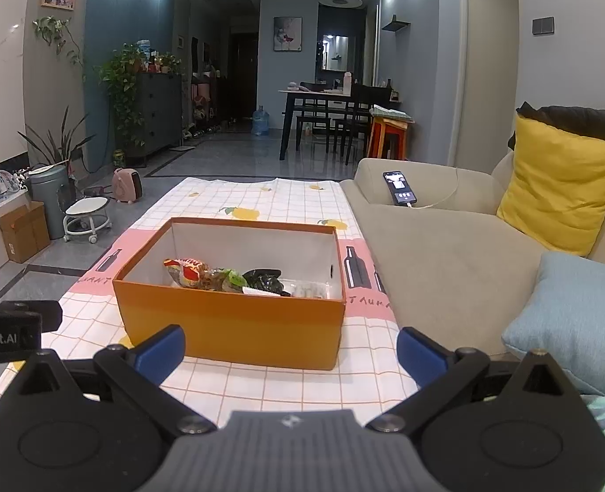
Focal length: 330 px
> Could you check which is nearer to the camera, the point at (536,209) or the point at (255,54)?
the point at (536,209)
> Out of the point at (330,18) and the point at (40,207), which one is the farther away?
the point at (330,18)
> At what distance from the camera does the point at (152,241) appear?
roughly 0.48 meters
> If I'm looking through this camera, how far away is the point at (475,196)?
roughly 1.11 meters
